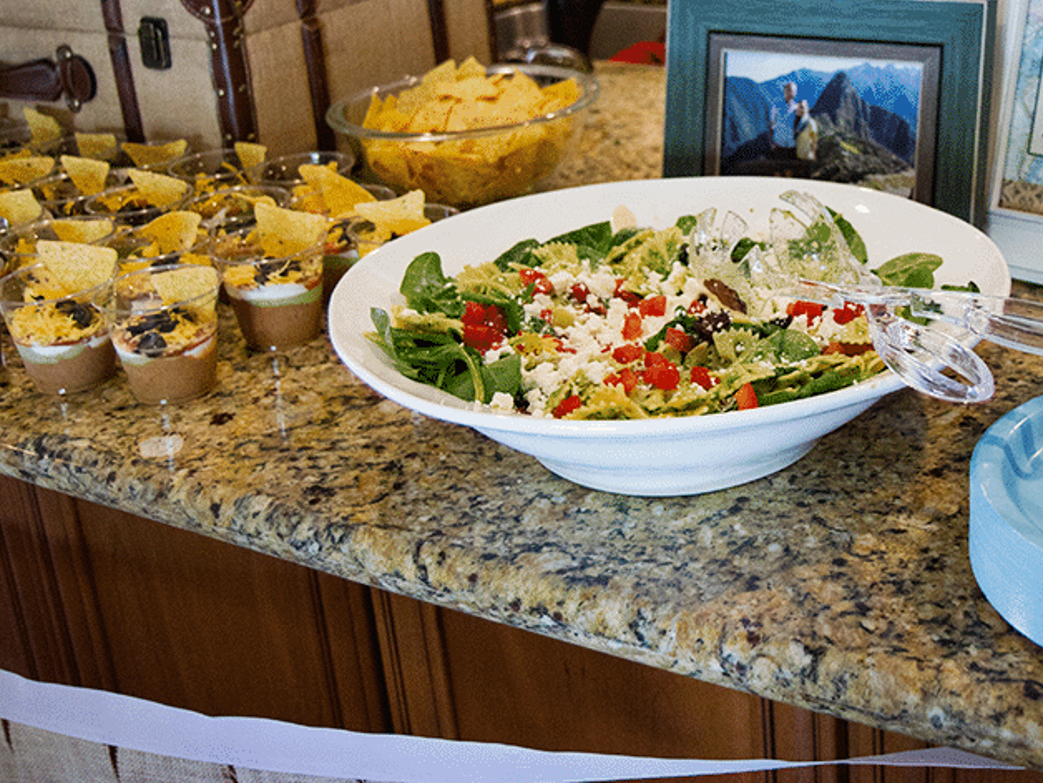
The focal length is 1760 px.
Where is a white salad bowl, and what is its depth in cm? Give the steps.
Pixel: (678, 436)
Edge pixels: (337, 353), (1007, 288)
Apparent size = sqrt((1007 - 337)^2 + (353 - 288)^2) = 673 px
Real size ≈ 37.1 cm
Distance = focal length * real size / apparent size = 1760 * 37.1 / 673 = 97.0 cm
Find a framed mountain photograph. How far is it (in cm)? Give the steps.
Pixel: (831, 88)
Edge pixels: (666, 73), (985, 107)
Apparent size = sqrt((985 - 666)^2 + (107 - 73)^2) = 321 px
Real size ≈ 22.4 cm
Distance = focal length * real size / apparent size = 1760 * 22.4 / 321 = 122.8 cm
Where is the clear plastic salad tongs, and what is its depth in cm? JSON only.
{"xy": [891, 308], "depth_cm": 95.8}
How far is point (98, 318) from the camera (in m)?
1.109
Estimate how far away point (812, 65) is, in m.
1.241
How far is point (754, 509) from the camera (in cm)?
94.8
